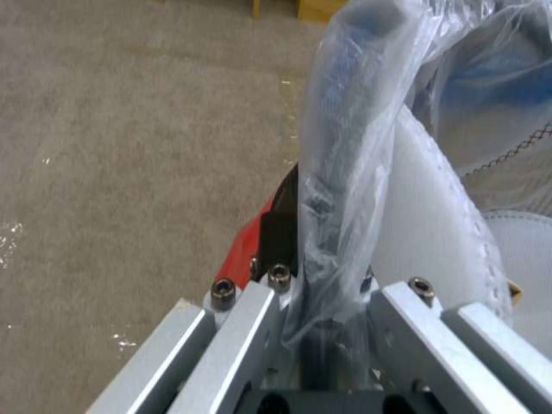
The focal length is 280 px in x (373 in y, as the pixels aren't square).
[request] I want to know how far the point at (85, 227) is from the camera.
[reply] ~53.0 centimetres
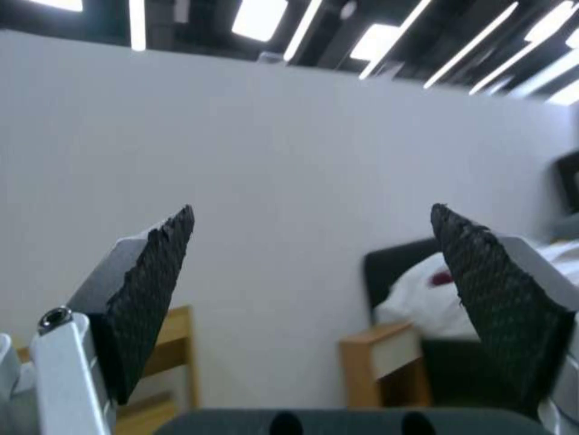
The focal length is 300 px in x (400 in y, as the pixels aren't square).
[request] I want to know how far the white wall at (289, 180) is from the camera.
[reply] ~226.6 centimetres
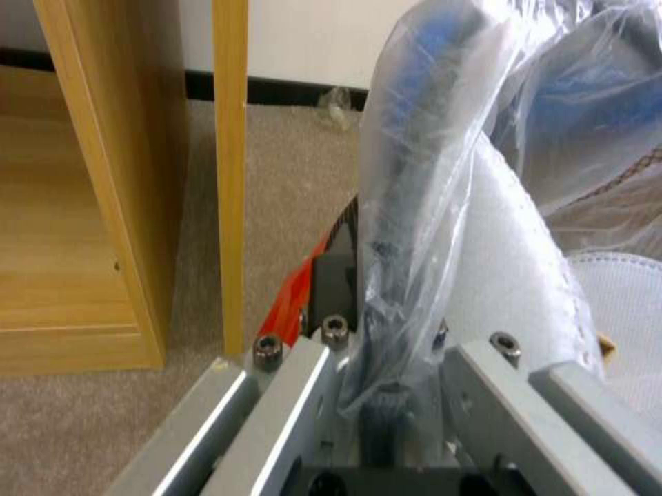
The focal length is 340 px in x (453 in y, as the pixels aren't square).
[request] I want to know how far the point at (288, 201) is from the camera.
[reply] ~69.4 centimetres
